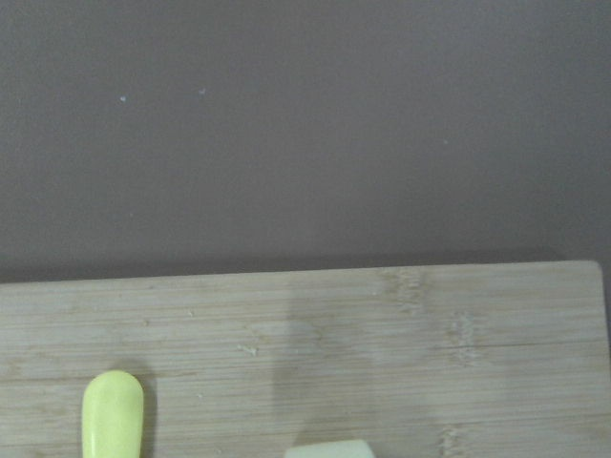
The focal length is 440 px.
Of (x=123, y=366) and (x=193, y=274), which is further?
(x=193, y=274)

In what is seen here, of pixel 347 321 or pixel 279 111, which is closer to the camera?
pixel 347 321

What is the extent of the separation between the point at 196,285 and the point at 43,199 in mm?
82

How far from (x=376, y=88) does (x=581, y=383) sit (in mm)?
156

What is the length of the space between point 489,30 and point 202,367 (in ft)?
0.664

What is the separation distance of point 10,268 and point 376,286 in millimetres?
160

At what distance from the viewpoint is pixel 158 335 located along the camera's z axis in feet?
0.587

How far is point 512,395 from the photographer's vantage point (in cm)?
18.3

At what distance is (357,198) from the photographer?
20.3cm

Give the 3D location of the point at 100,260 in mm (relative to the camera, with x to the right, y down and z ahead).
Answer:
(-91, 13, 196)

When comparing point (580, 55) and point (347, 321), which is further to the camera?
point (580, 55)

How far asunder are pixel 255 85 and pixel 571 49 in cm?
15.4

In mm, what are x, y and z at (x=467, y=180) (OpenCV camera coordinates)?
(75, -24, 206)

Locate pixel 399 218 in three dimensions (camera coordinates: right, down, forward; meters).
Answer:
(0.043, -0.006, 0.203)

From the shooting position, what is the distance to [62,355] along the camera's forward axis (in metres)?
0.176

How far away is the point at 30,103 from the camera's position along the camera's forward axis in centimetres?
20.1

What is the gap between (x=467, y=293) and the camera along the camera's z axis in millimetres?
186

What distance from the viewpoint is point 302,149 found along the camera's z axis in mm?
204

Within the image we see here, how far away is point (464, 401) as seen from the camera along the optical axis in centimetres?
18.2

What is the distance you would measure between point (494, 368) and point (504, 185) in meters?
0.083

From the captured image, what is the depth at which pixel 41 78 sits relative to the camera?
202 millimetres
